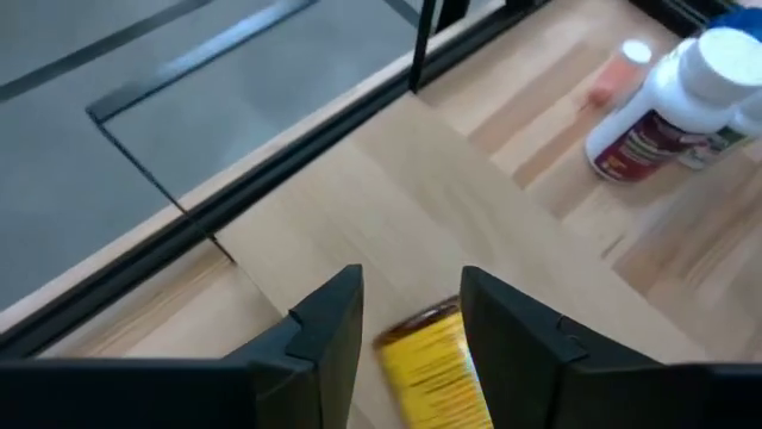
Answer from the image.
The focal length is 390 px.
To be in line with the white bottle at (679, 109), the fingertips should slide 20 centimetres to the right.
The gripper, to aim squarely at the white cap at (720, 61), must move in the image up.
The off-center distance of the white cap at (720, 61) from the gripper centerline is 21 centimetres to the right.
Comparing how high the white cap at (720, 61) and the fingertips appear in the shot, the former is higher.
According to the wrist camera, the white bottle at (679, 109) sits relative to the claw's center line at 4 centimetres up.
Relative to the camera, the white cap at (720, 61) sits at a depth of 25 centimetres.
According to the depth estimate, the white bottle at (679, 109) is 27 centimetres from the camera.
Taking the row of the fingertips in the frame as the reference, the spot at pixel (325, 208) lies above it.
